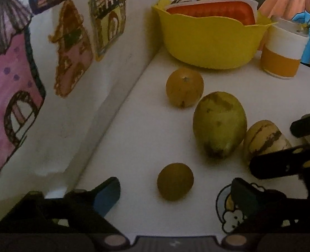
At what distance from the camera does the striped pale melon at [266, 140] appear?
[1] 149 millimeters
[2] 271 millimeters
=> 1
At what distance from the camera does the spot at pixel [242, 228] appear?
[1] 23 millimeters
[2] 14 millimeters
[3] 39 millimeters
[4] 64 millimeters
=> 4
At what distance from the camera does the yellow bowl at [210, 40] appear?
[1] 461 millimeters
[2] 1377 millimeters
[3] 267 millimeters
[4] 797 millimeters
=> 3
